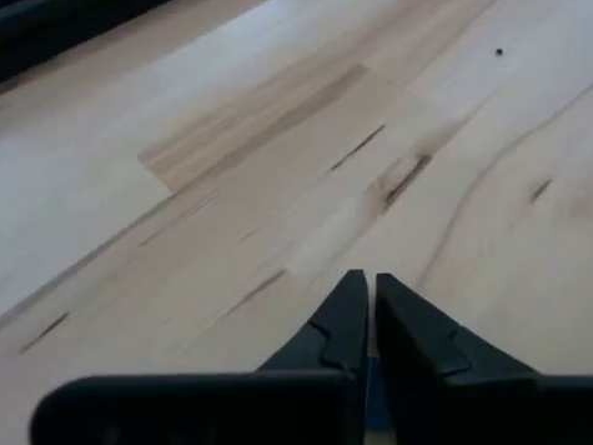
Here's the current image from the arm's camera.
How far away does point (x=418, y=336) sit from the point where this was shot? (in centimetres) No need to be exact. 7 centimeters
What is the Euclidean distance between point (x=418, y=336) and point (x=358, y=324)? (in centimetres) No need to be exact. 1 centimeter
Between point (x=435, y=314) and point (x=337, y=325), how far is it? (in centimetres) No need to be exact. 2 centimeters
